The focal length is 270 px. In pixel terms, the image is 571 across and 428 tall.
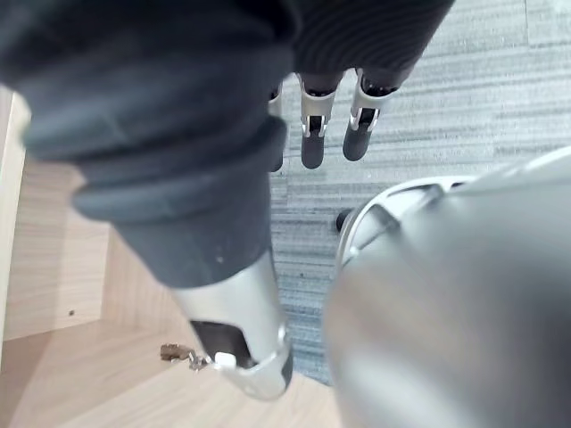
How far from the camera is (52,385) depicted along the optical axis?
385 mm

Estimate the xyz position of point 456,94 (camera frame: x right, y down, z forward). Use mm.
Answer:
(365, -266, 551)

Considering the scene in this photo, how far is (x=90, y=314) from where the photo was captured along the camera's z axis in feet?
2.246

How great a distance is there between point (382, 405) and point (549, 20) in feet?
2.542

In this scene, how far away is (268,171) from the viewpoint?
0.063m

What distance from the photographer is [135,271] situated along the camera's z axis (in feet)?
2.246

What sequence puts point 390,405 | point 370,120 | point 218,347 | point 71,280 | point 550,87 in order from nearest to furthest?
point 218,347 → point 390,405 → point 370,120 → point 550,87 → point 71,280

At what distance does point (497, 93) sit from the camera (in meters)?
0.526

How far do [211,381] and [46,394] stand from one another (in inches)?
8.82

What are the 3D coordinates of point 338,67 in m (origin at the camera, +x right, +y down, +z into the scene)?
(0.017, -0.044, 0.075)

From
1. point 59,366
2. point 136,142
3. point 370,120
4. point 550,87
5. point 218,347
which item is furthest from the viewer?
point 550,87

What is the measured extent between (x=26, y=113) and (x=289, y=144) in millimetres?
492

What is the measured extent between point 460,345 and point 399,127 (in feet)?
1.829

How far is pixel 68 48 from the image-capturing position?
0.126 ft

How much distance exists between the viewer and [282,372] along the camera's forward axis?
7.3cm

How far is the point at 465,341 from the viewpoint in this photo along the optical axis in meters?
0.127

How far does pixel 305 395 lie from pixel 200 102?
0.545 metres

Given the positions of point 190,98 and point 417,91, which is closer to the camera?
point 190,98

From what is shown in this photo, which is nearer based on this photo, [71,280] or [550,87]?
[550,87]

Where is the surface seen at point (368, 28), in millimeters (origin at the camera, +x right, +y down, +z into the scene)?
(21, -45, 61)

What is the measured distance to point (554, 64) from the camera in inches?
19.51

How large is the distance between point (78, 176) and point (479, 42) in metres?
0.934

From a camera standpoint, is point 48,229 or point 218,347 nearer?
point 218,347
